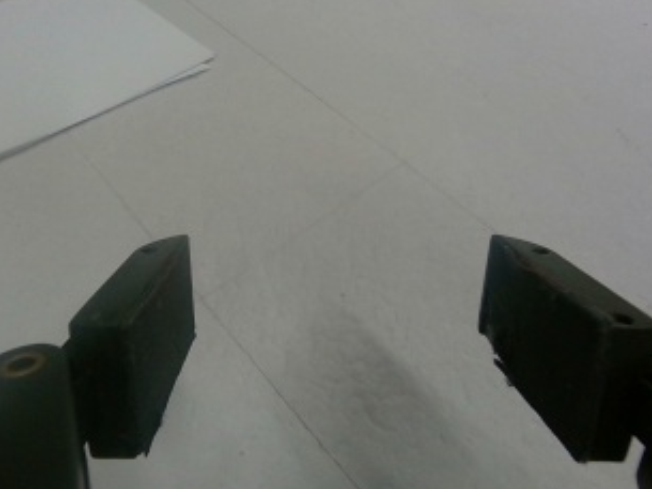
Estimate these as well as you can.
The distance from the camera to the spot at (287,73) exceeds that to the spot at (323,216) by 43 millimetres.
The estimated depth of the spot at (471,453) from the camera is 122 millimetres.
The range from the camera to the spot at (471,156) is 185 millimetres.
For the spot at (648,349) versus the spot at (274,201), closer to the camera is the spot at (648,349).
From the spot at (287,73) to the spot at (471,453) it is 163 millimetres.
The distance from the camera to the spot at (360,235) is 158 millimetres.
